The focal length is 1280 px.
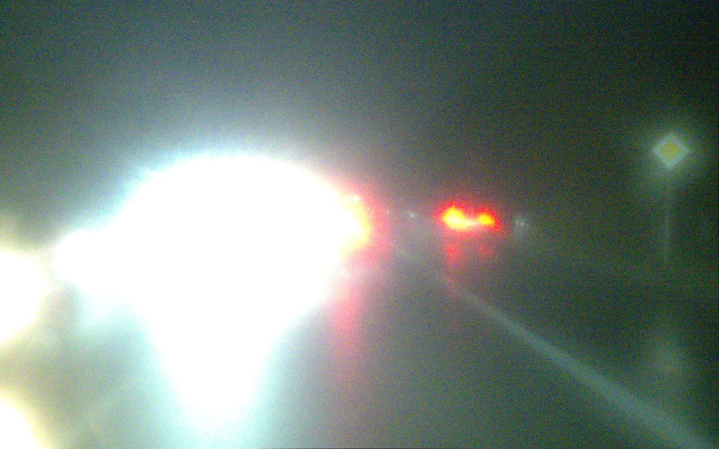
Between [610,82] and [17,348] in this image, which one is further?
[610,82]

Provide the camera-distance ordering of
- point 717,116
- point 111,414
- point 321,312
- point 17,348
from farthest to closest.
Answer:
point 717,116 > point 321,312 > point 17,348 > point 111,414

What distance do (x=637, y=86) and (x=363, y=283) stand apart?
285 inches

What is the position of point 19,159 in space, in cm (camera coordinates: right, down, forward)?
(-308, -55, 1173)

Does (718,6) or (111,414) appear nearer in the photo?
(111,414)

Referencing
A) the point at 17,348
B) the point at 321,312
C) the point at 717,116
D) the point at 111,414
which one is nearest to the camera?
the point at 111,414

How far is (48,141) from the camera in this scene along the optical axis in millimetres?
11749

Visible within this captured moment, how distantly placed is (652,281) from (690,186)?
2133 mm

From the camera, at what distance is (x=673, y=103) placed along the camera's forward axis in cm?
2685

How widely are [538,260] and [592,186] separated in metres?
27.5

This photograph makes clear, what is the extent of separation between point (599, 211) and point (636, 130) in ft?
6.17

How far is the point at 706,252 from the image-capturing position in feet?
87.6

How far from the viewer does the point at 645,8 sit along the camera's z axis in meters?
26.7

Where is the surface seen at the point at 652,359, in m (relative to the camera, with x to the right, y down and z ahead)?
(6.24, 2.93, 27.07)

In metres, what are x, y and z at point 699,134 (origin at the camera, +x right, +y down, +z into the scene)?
(7.14, -1.79, 26.79)

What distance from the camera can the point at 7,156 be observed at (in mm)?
11844

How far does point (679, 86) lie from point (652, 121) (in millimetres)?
900

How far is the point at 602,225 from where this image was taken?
27216 millimetres

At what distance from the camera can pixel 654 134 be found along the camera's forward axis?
2701cm

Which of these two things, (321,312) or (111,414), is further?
(321,312)

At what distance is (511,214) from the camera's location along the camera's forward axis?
179 ft

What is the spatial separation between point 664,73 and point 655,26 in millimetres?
1018

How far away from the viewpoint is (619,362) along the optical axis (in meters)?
27.0
